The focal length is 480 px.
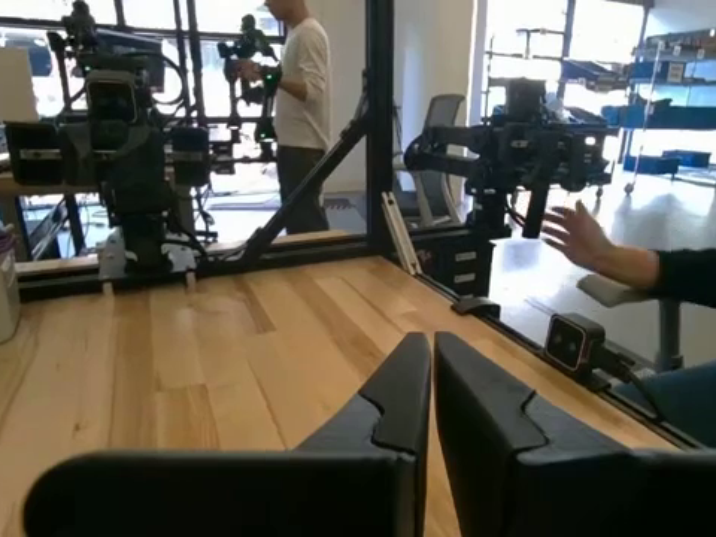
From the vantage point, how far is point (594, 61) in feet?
15.729

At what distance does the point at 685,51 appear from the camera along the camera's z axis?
15.303 feet

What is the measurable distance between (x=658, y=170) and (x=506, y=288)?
10.709 feet

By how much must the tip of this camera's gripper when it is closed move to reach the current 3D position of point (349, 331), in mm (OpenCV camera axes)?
(-26, 54, 459)

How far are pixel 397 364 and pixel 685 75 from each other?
6.041 m

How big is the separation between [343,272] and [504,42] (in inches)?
182.86

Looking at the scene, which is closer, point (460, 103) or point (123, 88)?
point (123, 88)

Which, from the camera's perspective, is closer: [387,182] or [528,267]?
[387,182]

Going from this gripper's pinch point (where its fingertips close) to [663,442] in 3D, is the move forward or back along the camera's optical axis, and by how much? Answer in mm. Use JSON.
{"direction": "forward", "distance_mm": 260}

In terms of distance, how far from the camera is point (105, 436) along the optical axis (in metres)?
0.396

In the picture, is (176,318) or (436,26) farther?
(436,26)

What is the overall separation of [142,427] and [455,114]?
2.428 meters

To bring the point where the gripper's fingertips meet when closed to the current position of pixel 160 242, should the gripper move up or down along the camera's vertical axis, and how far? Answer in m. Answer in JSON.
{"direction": "up", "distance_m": 0.058}

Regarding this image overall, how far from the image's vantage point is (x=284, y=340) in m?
0.549

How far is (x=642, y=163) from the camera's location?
197.49 inches

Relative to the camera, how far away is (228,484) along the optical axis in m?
0.036

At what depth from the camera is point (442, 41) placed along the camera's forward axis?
414.8 centimetres

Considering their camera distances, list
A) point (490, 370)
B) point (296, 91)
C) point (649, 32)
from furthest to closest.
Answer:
point (649, 32), point (296, 91), point (490, 370)

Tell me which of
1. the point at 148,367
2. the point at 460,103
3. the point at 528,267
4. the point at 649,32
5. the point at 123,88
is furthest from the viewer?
the point at 649,32

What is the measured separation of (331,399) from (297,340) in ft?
0.406

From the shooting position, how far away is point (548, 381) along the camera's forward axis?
0.457 meters

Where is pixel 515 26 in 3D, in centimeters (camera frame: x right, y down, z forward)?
(152.0, -233.4, 456.0)

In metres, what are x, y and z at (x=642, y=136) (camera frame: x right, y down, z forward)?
(3.042, -1.412, 4.964)

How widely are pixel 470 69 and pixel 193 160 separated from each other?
416.6 centimetres

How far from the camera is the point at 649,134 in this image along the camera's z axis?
4939 millimetres

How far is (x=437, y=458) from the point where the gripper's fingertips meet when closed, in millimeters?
286

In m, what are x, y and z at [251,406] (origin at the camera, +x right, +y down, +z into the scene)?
(-0.093, 0.122, 0.432)
